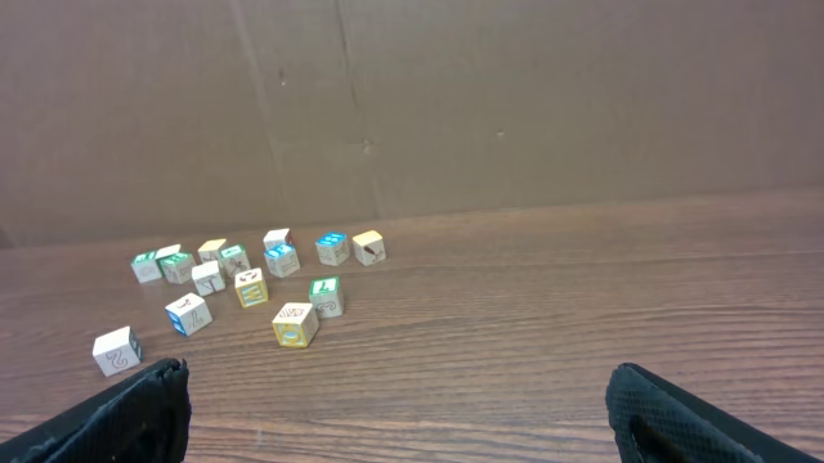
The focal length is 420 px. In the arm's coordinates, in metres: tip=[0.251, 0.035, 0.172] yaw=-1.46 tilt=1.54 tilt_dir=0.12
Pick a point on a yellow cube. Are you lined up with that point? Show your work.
Yellow cube: at (250, 283)
Where the gripper would land if lowered vertically: below the image
Error right in the image ~ -0.208 m
Error up in the image ~ 0.323 m
Image right, in the arm's axes = (cos(yaw), sin(yaw)) = (cos(-1.46), sin(-1.46)) = (0.111, -0.994)
Image up, in the arm's axes = (-sin(yaw), cos(yaw)) = (0.994, 0.111)
Move = error right * image right + error up * image up = -0.208 * (0.111, -0.994) + 0.323 * (0.994, 0.111) = (0.298, 0.243) m
Goal = tip + move = (0.251, 0.035) + (0.298, 0.243) = (0.549, 0.278) m
Length of the move = sqrt(0.298**2 + 0.243**2) = 0.385 m
Lined up (within 0.02 m)? 0.385 >= 0.02, so no
